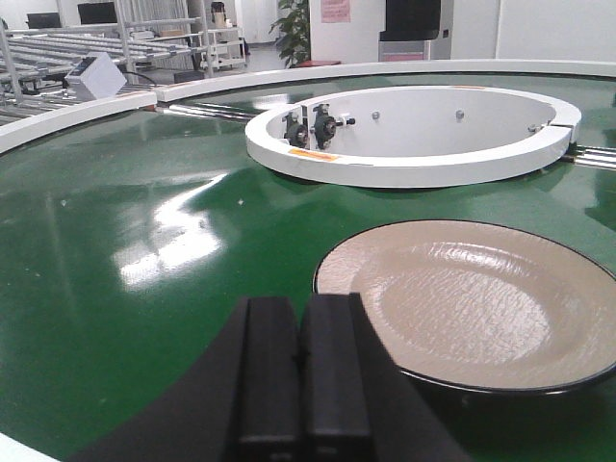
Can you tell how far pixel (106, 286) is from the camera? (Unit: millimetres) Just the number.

458

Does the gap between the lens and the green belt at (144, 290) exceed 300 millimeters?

yes

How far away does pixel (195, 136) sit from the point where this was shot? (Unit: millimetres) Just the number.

985

